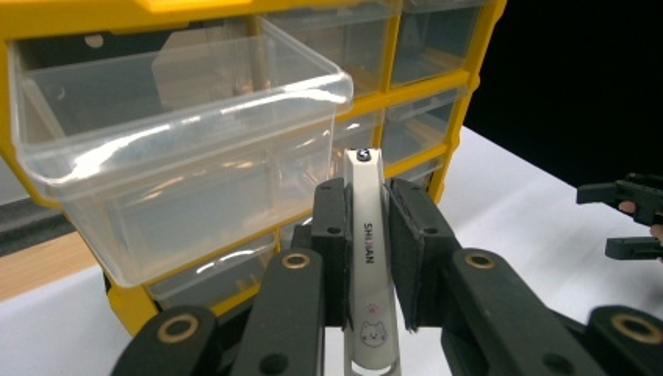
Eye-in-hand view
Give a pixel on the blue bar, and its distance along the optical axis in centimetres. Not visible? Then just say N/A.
N/A
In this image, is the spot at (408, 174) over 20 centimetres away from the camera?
yep
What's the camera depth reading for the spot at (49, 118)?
14.4 centimetres
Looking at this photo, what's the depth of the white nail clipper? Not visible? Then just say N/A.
8.7 centimetres
